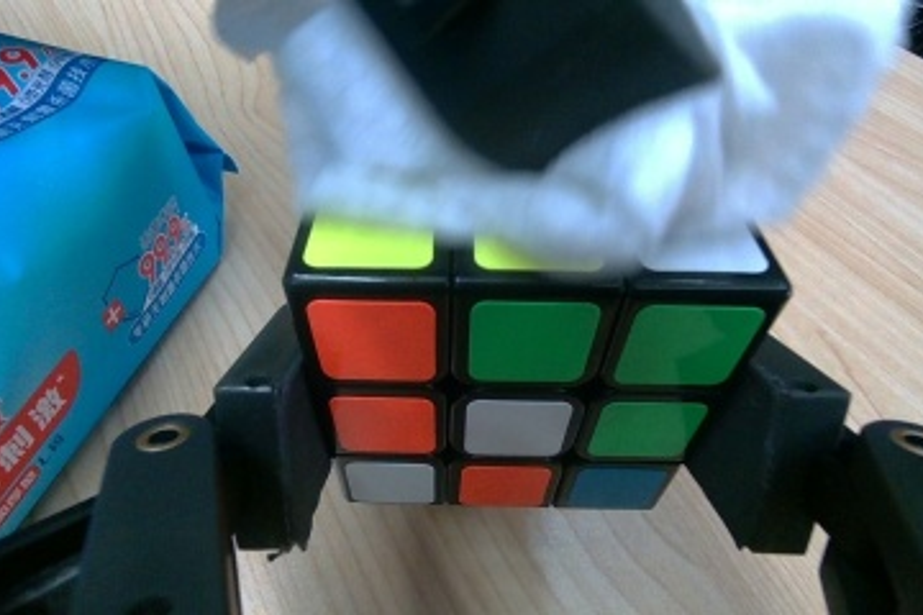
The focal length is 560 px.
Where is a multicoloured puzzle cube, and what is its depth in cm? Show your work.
Location: (519, 377)
Edge pixels: (306, 359), (736, 372)
Apparent size = √((736 - 306)² + (372 - 359)²) = 430 px
True size ≈ 5.0 cm
Distance = focal length × true size / apparent size = 560 × 5.0 / 430 = 6.5 cm
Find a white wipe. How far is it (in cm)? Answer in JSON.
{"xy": [703, 162], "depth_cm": 5.2}
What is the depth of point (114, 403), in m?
0.148
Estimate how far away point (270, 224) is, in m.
0.196
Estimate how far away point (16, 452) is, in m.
0.112
